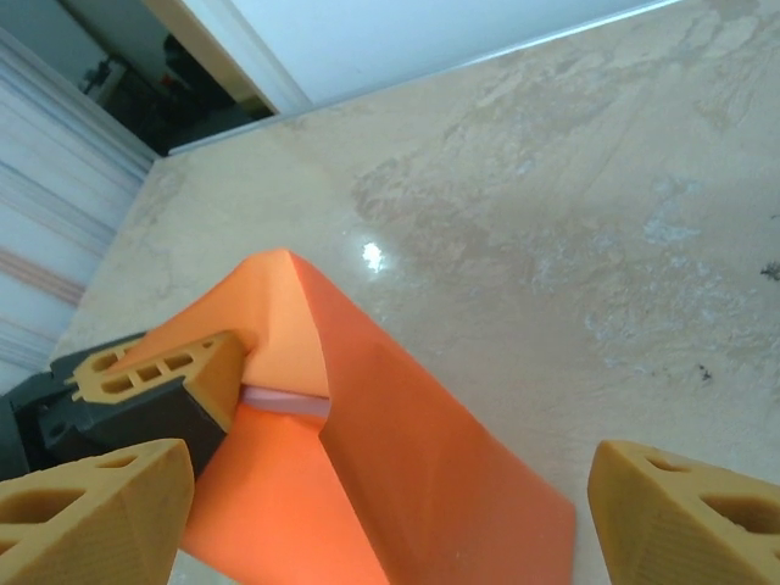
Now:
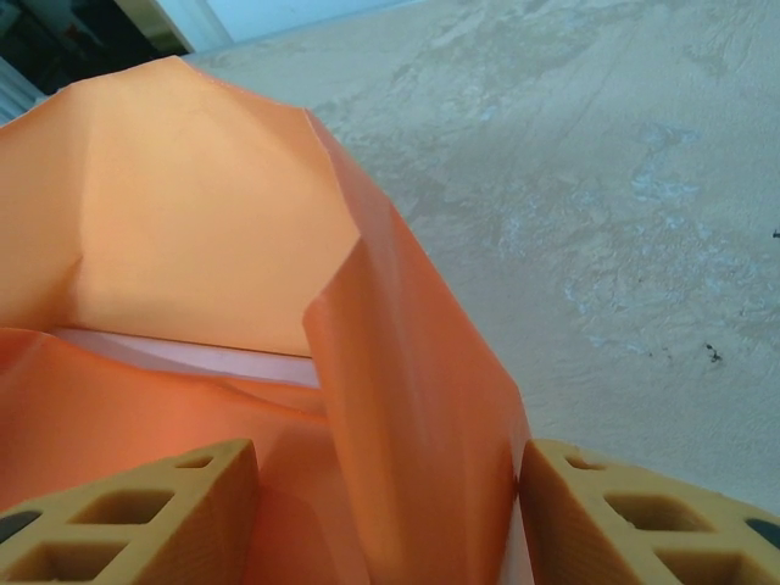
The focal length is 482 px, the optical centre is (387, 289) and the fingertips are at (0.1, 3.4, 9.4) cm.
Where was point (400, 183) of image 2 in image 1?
[451, 231]
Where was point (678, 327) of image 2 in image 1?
[677, 351]
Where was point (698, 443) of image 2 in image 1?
[689, 445]
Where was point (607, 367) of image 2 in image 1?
[618, 384]
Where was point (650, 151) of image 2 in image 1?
[660, 199]
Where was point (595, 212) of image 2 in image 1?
[612, 254]
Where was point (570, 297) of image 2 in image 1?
[590, 327]
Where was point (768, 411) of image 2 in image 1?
[747, 419]
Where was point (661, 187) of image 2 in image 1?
[668, 230]
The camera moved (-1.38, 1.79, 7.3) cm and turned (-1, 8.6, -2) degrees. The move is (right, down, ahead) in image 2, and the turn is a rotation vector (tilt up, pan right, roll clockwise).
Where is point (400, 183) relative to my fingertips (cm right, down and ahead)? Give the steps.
Match in image 1: (451, 231)
Lens distortion: small
Without the rotation = (451, 231) rotated by (1, -8.6, 2) degrees = (380, 224)
Parallax in y = 224 - 183 = 41 px
Pixels from centre = 224 - 289 = -65 px
Depth = (focal length * move down - pixels from centre * move ahead) / parallax = (482 * 1.79 - (-65) * 7.3) / 41 = (862.78 - (-474.5)) / 41 = 1337.28 / 41 = 32.6 cm
Right of the camera = (x - centre x) * depth / focal length = (400 - 387) * 32.6 / 482 = 0.9 cm
Down from the camera = (y - centre y) * depth / focal length = (183 - 289) * 32.6 / 482 = -7.2 cm
Offset = (right, down, depth) - fingertips = (0.9, -7.2, 32.6) - (0.1, 3.4, 9.4) = (0.8, -10.6, 23.2) cm
Between the fingers? no
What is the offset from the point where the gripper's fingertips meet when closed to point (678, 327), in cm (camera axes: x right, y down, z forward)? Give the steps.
Match in image 1: (677, 351)
Lens distortion: small
Without the rotation = (677, 351) rotated by (1, -8.6, 2) degrees = (584, 346)
Parallax in x = 584 - 678 = -94 px
Pixels from centre = 584 - 387 = 197 px
Depth = (focal length * move right - pixels from centre * move ahead) / parallax = (482 * (-1.38) - 197 * 7.3) / (-94) = (-665.16 - 1438.1) / (-94) = -2103.26 / (-94) = 22.4 cm
Right of the camera = (x - centre x) * depth / focal length = (678 - 387) * 22.4 / 482 = 13.5 cm
Down from the camera = (y - centre y) * depth / focal length = (327 - 289) * 22.4 / 482 = 1.8 cm
Offset = (right, down, depth) - fingertips = (13.5, 1.8, 22.4) - (0.1, 3.4, 9.4) = (13.4, -1.6, 13.0) cm
Between the fingers? no
